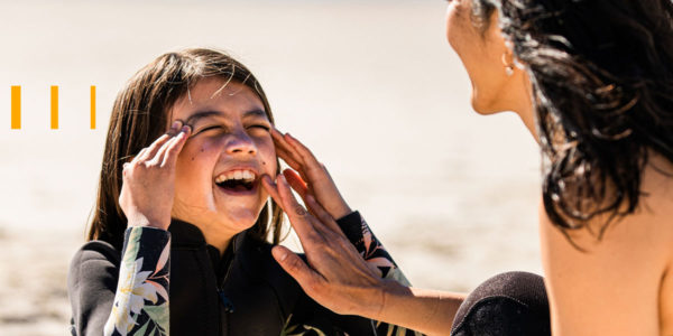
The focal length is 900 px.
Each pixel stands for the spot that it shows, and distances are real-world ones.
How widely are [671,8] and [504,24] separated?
590 mm

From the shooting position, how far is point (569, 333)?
238 cm

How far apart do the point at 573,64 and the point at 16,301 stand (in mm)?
4582

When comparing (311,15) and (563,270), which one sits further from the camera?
(311,15)

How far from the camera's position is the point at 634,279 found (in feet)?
7.41

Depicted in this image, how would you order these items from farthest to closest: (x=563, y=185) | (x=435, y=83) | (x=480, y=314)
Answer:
(x=435, y=83), (x=480, y=314), (x=563, y=185)

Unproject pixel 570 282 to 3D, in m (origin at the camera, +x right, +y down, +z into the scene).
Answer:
(0.61, 0.30, 2.34)

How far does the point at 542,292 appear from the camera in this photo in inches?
110

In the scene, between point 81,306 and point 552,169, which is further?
point 81,306

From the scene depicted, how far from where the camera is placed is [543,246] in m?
2.40

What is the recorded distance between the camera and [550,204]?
2.28m

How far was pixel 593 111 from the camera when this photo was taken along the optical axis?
223cm

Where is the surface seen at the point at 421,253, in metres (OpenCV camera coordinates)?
(0.64, 0.65, 6.85)

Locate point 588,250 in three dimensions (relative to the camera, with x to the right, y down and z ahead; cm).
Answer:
(64, 21, 229)

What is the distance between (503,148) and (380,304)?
7.14m

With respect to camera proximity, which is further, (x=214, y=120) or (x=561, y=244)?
(x=214, y=120)

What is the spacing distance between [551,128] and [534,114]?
0.20 ft

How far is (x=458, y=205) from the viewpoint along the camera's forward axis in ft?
26.6

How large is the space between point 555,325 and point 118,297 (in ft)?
4.24

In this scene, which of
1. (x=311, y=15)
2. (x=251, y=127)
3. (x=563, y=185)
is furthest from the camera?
(x=311, y=15)

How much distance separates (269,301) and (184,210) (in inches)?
18.5

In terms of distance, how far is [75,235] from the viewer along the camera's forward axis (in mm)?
7102

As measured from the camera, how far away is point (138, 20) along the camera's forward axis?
1585cm
